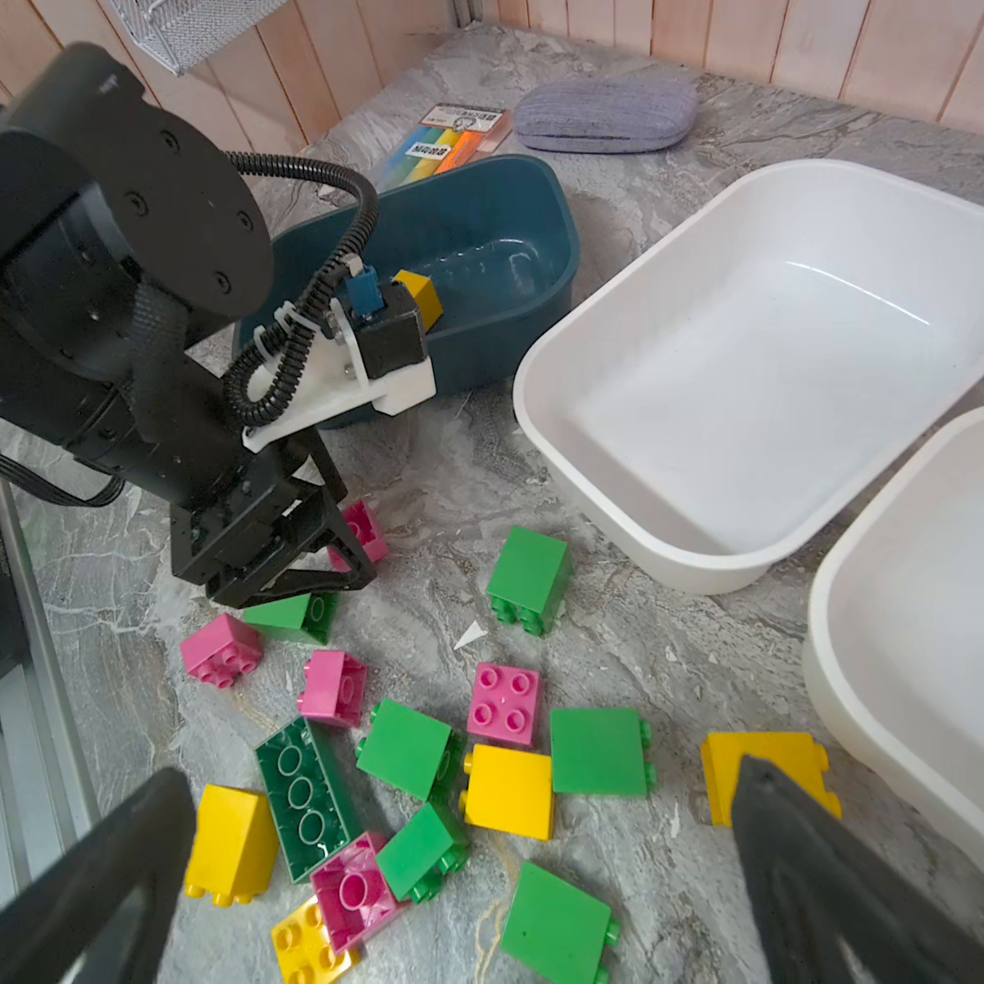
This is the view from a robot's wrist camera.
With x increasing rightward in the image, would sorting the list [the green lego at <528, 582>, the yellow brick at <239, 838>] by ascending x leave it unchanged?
no
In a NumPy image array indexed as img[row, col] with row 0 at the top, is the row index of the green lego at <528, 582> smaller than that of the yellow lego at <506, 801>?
yes
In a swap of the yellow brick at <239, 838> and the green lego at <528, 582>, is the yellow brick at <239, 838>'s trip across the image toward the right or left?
right
